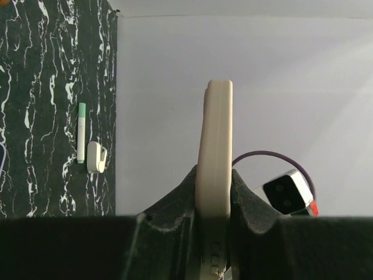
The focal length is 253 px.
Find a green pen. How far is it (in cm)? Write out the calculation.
Location: (80, 131)
Edge pixels: (80, 163), (81, 103)
Size in pixels = √((81 - 80)² + (163 - 103)²) = 60 px
Actual size ≈ 12.3 cm
Distance from the camera = focal length · actual size / size in pixels = 253 · 12.3 / 60 = 51.9 cm
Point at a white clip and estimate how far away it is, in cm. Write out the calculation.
Location: (95, 156)
Edge pixels: (97, 142), (97, 172)
Size in pixels = 172 - 142 = 30 px
Actual size ≈ 6.7 cm
Distance from the camera = focal length · actual size / size in pixels = 253 · 6.7 / 30 = 56.5 cm
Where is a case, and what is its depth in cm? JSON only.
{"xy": [215, 140], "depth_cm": 9.7}
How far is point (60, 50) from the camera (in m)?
0.451
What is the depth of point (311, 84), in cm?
78.5
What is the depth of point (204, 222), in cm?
8.8
